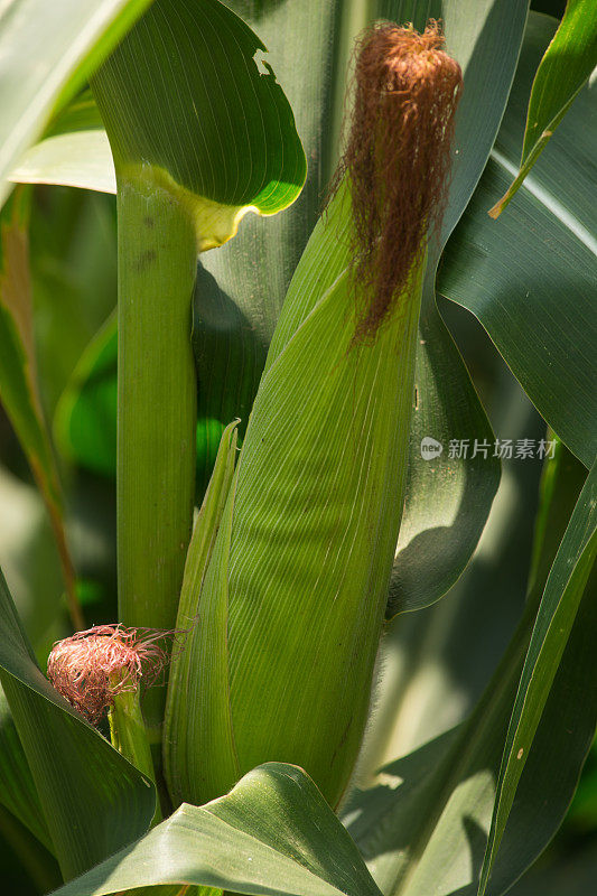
nearer to lens (the brown corn silk located at (397, 159) / the spot at (80, 454)) = the brown corn silk located at (397, 159)
dist the brown corn silk located at (397, 159) to the green corn husk located at (322, 458) = 9.5 cm
the spot at (20, 131) vs the spot at (325, 469) closest = the spot at (20, 131)
the spot at (563, 260) depth beyond the green corn husk located at (322, 458) = 5.8 cm
spatial distance the spot at (80, 454) to the spot at (325, 469) = 16.5 cm
est. distance the spot at (20, 131) to the spot at (563, 260) = 26.0 cm
